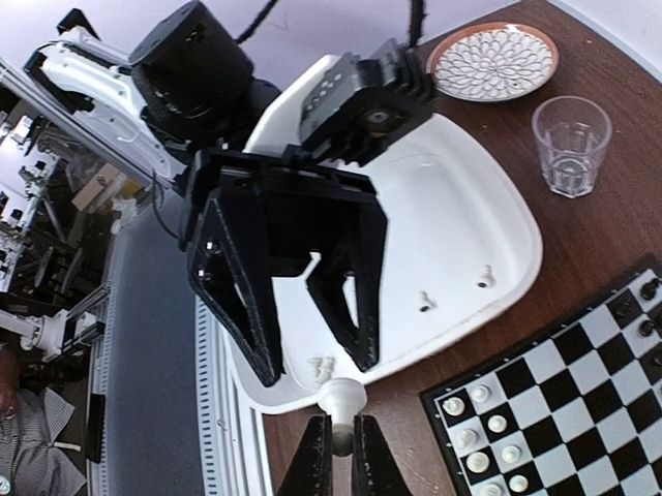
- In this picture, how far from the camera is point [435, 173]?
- 44.4 centimeters
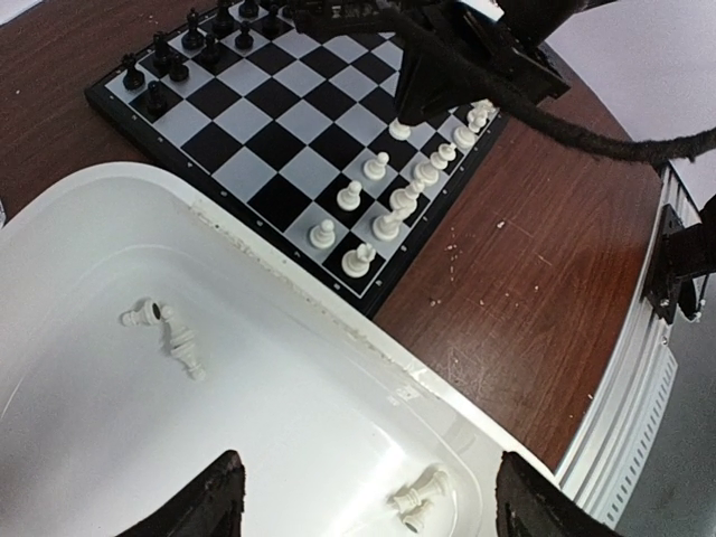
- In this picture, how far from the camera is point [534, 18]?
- 14.6 centimeters
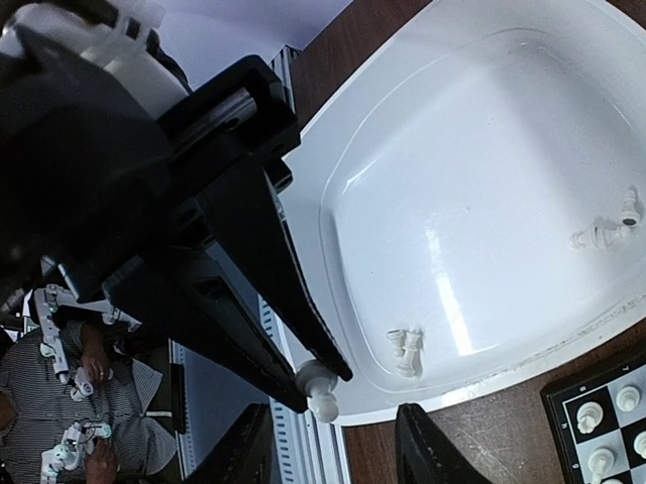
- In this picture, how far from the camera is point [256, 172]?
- 8.8 centimeters
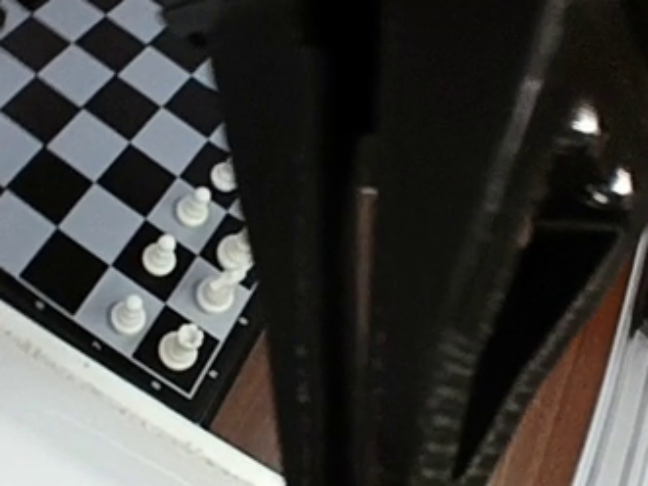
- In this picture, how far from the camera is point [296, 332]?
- 8.6 centimeters
